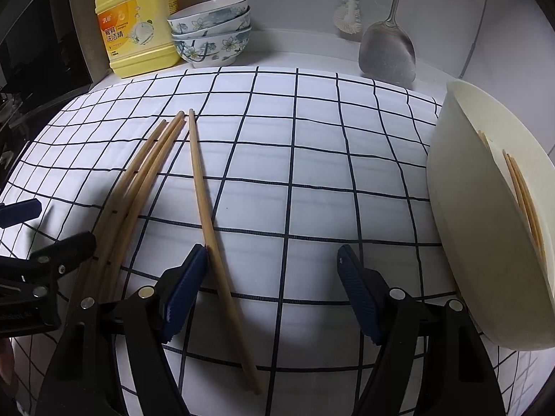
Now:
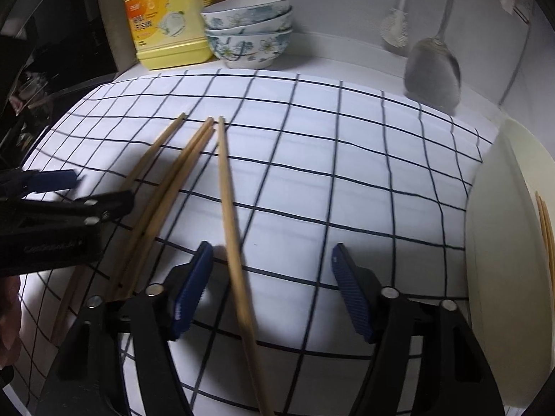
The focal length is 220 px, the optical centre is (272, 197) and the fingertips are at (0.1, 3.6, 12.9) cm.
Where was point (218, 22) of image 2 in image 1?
[183, 27]
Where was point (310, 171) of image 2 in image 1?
[272, 145]
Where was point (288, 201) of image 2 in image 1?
[254, 170]
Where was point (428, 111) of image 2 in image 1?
[382, 86]
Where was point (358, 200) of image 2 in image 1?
[318, 164]
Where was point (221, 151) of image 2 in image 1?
[193, 137]
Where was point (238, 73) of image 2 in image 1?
[203, 71]
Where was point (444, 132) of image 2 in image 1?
[400, 103]
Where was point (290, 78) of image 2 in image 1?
[251, 70]
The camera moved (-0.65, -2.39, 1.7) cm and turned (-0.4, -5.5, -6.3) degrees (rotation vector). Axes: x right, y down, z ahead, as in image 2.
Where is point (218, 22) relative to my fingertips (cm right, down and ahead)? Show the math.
In image 1: (183, 27)
Lens distortion: too large to triangulate
Depth ≈ 18.8 cm
Right of the camera ≈ -6.2 cm
Down from the camera ≈ -20.1 cm
From the fingertips = (right, down, depth) - fingertips = (-6.2, -20.1, 18.8) - (0.1, 3.6, 12.9) = (-6.3, -23.7, 5.9) cm
Would closing now pinch that exact spot? no
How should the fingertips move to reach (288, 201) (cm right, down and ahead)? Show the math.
In image 1: (254, 170)
Lens distortion: small
With the camera's turn undone = (254, 170) rotated by (0.4, 5.5, 6.3) degrees = (278, 168)
Parallax in y = 168 - 201 = -33 px
Pixels from centre = 168 - 197 = -29 px
Depth = (focal length * move down - pixels from centre * move ahead) / parallax = (220 * (-2.39) - (-29) * 1.7) / (-33) = (-525.8 - (-49.3)) / (-33) = -476.5 / (-33) = 14.4 cm
Right of the camera = (x - centre x) * depth / focal length = (288 - 272) * 14.4 / 220 = 1.0 cm
Down from the camera = (y - centre y) * depth / focal length = (201 - 197) * 14.4 / 220 = 0.3 cm
From the fingertips = (right, down, depth) - fingertips = (1.0, 0.3, 14.4) - (0.1, 3.6, 12.9) = (0.9, -3.3, 1.5) cm
Would closing now pinch that exact spot? no
